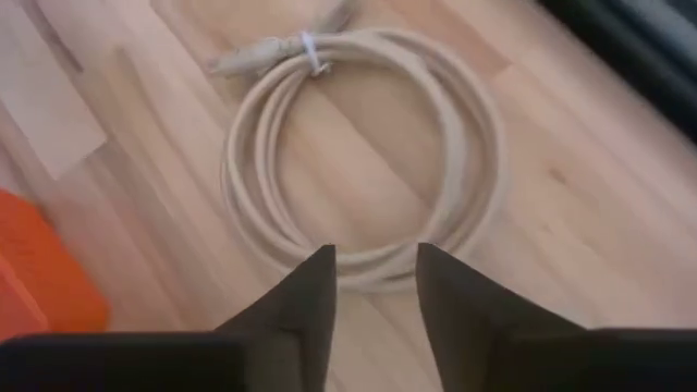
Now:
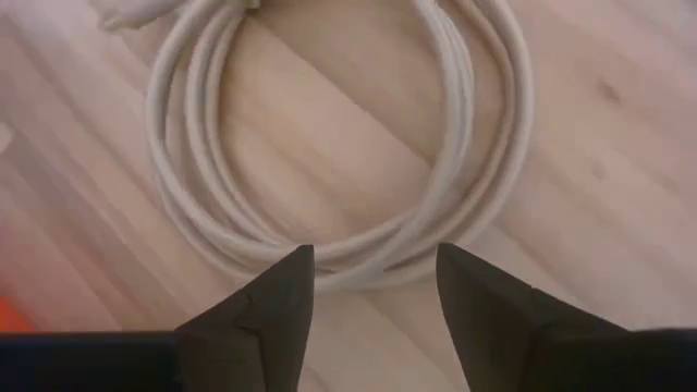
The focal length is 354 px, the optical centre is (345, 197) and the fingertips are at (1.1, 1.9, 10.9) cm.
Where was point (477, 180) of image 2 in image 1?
[460, 222]
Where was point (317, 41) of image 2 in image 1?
[355, 106]
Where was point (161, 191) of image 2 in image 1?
[228, 202]
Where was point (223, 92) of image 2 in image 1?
[281, 132]
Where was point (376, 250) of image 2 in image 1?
[382, 263]
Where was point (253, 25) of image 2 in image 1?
[309, 88]
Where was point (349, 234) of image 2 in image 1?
[362, 249]
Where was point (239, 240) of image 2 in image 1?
[282, 242]
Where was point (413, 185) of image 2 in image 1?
[413, 218]
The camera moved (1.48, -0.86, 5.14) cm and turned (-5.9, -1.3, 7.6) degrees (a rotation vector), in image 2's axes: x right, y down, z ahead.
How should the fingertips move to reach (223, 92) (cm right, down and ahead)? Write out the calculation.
In image 1: (281, 132)
Lens distortion: small
With the camera's turn undone = (281, 132) rotated by (5.9, 1.3, -7.6) degrees = (277, 103)
Disparity in x = 277 − 223 = 54 px
Pixels from centre = 277 − 345 = -68 px
Depth = (focal length × move right − pixels from centre × move ahead) / disparity = (354 × 1.48 − (-68) × 5.14) / 54 = (523.92 − (-349.52)) / 54 = 873.44 / 54 = 16.2 cm
Right of the camera = (x − centre x) × depth / focal length = (223 − 345) × 16.2 / 354 = -5.6 cm
Down from the camera = (y − centre y) × depth / focal length = (92 − 197) × 16.2 / 354 = -4.8 cm
From the fingertips = (right, down, depth) − fingertips = (-5.6, -4.8, 16.2) − (1.1, 1.9, 10.9) = (-6.7, -6.7, 5.3) cm
Between the fingers? no
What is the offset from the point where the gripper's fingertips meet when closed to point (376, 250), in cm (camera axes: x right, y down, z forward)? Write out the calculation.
In image 1: (382, 263)
Lens distortion: small
With the camera's turn undone = (382, 263) rotated by (5.9, 1.3, -7.6) degrees = (396, 220)
Disparity in y = 220 − 250 = -30 px
Pixels from centre = 220 − 197 = 23 px
Depth = (focal length × move down − pixels from centre × move ahead) / disparity = (354 × (-0.86) − 23 × 5.14) / (-30) = (-304.44 − 118.22) / (-30) = -422.66 / (-30) = 14.1 cm
Right of the camera = (x − centre x) × depth / focal length = (376 − 345) × 14.1 / 354 = 1.2 cm
Down from the camera = (y − centre y) × depth / focal length = (250 − 197) × 14.1 / 354 = 2.1 cm
From the fingertips = (right, down, depth) − fingertips = (1.2, 2.1, 14.1) − (1.1, 1.9, 10.9) = (0.1, 0.2, 3.2) cm
Between the fingers? no
